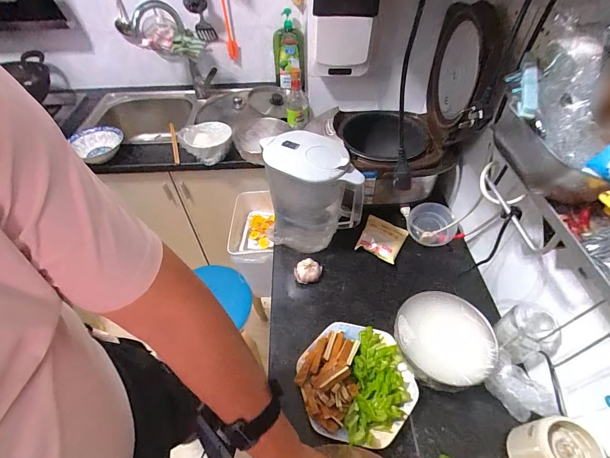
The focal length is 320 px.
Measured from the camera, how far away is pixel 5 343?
21.4cm

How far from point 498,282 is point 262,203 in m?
0.727

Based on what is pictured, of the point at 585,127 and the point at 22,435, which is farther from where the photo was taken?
the point at 585,127

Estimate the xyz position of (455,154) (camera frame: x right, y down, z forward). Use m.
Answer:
(0.363, -0.179, 0.761)

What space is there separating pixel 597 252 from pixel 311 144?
18.48 inches

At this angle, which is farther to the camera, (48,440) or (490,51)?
(490,51)

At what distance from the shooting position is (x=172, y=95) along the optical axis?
1.304m

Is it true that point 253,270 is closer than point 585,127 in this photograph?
No

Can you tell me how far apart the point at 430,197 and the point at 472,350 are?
406 mm

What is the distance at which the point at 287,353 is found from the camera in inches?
25.15

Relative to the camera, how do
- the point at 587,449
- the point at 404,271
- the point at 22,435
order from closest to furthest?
the point at 22,435 → the point at 587,449 → the point at 404,271

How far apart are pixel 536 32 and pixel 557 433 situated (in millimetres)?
556

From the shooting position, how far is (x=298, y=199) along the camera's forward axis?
648 millimetres

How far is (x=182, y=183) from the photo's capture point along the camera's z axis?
3.662ft

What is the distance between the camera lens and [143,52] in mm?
1291

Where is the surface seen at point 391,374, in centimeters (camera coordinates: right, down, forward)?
(15.3, 25.6, 55.5)

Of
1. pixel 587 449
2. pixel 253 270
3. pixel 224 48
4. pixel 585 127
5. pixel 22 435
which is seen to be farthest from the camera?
pixel 224 48

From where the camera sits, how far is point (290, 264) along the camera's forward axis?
31.13 inches

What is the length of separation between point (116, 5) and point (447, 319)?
147.9 cm

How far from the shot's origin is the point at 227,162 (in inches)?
40.03

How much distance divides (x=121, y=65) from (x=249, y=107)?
0.609m

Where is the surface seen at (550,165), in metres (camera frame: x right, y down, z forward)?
(0.252, -0.064, 0.323)

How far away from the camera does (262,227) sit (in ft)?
3.393
